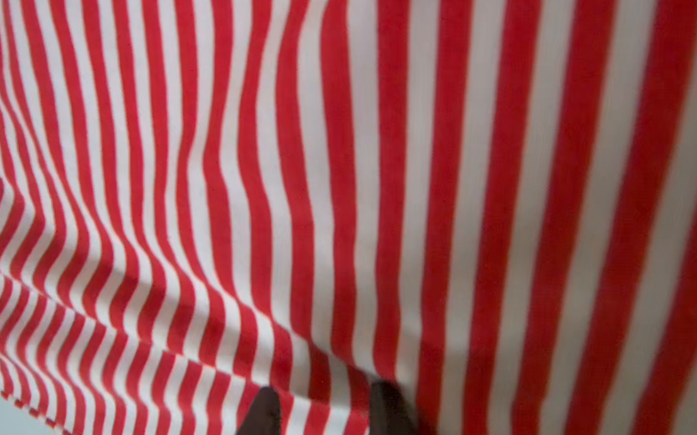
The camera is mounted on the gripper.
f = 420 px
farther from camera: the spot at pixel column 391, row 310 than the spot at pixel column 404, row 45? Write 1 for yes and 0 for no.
1
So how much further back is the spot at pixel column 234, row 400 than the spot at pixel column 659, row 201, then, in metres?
0.052 meters
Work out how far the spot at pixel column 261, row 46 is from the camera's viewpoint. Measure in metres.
0.077 meters
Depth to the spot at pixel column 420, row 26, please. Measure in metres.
0.067 meters
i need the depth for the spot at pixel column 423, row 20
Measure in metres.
0.066 meters
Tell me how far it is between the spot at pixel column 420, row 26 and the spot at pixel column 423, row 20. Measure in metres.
0.001 meters
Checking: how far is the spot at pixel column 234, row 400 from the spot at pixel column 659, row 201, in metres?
0.106 meters
